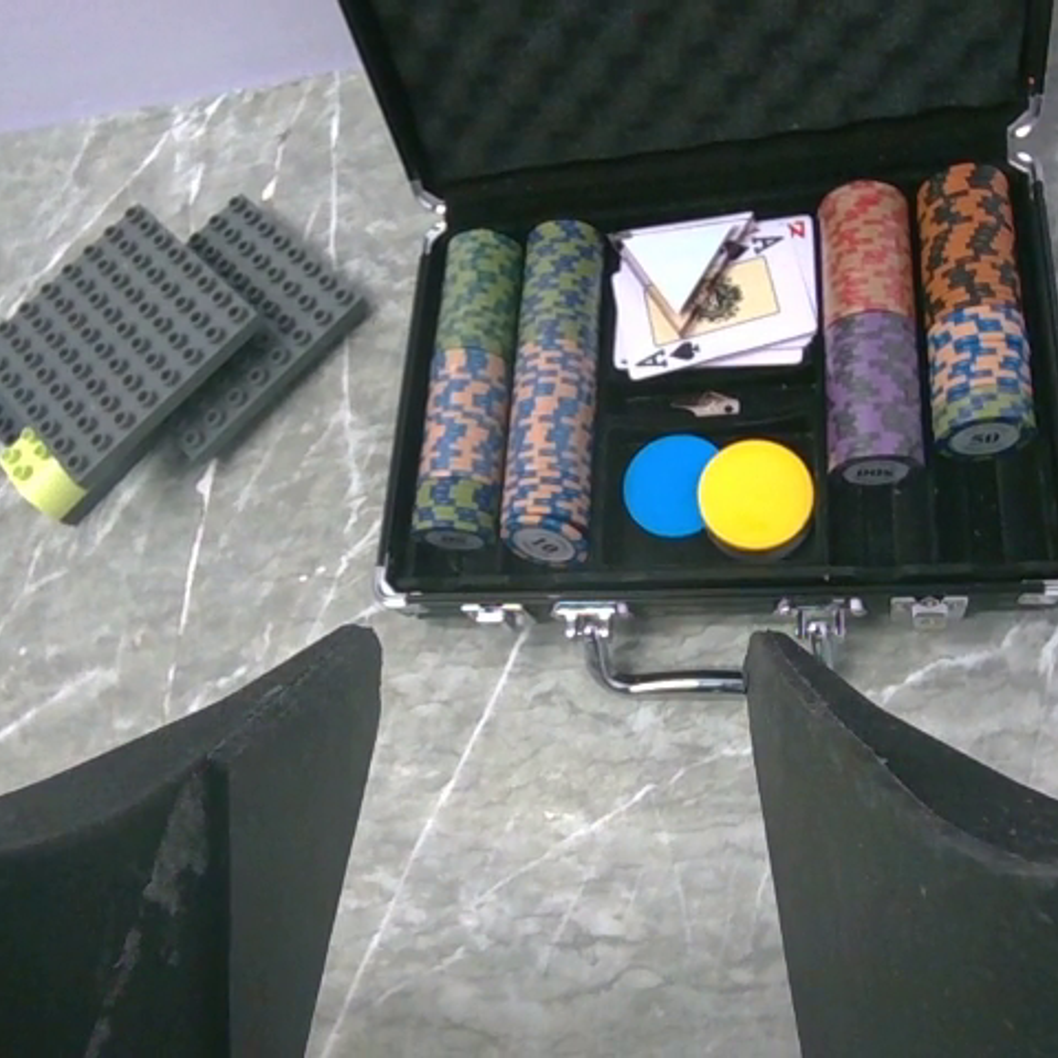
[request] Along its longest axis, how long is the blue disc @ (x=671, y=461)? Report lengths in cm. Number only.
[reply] 5.0
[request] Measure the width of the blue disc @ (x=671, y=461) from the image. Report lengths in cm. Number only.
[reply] 3.4
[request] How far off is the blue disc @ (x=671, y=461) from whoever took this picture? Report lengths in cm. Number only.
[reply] 44.4
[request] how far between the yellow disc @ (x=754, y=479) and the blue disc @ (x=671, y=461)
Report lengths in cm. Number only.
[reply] 4.3
